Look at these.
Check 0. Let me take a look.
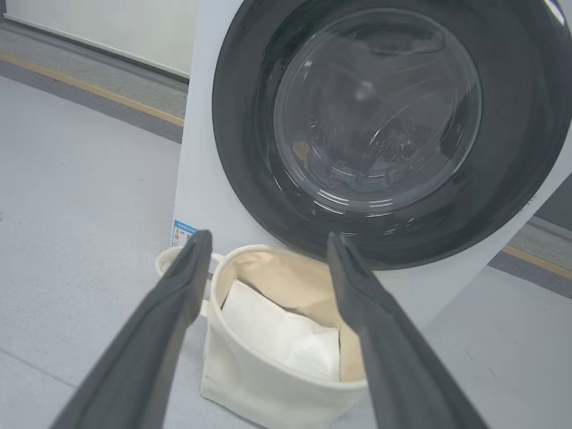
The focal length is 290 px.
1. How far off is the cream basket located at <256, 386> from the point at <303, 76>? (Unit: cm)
48.4 cm
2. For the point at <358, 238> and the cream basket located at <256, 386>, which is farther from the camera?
the point at <358, 238>
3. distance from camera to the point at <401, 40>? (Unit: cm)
40.0 cm
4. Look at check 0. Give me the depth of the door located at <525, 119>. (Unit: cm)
37.2 cm
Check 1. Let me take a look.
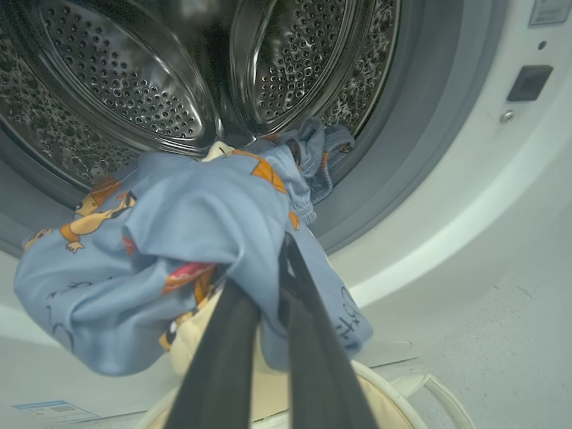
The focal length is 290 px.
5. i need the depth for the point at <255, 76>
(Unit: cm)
49.0 cm
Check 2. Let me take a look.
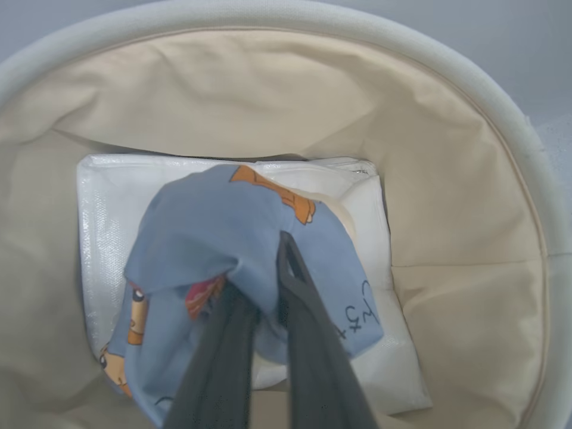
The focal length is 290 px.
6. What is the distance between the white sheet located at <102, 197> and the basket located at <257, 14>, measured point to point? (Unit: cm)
17.4 cm
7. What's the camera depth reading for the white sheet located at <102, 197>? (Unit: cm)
22.5 cm
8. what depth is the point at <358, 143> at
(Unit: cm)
24.1 cm
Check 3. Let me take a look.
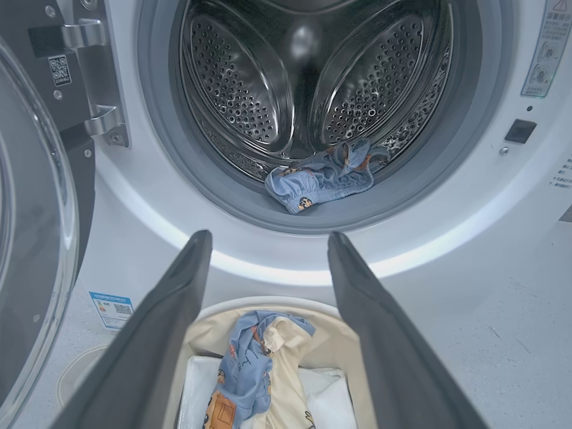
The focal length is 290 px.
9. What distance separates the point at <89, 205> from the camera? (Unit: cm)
28.1 cm
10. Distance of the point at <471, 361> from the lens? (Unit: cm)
61.2 cm
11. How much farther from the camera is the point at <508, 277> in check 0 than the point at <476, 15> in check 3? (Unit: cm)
93.1 cm
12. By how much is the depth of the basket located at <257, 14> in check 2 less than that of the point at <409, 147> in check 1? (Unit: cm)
4.7 cm
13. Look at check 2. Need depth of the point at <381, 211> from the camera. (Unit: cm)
25.7 cm
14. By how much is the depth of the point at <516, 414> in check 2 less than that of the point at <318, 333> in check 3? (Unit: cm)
30.6 cm
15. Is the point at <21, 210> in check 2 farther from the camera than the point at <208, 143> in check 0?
no
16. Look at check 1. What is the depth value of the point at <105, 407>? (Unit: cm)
40.9 cm
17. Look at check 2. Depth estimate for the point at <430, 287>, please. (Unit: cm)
21.1 cm
